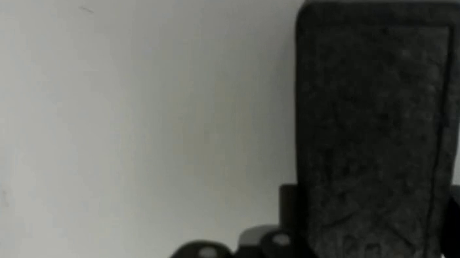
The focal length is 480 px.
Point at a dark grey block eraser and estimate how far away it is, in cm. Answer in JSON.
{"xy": [384, 40], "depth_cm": 13.3}
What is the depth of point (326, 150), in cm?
14.4
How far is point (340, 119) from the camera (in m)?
0.140
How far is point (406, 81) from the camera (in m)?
0.135
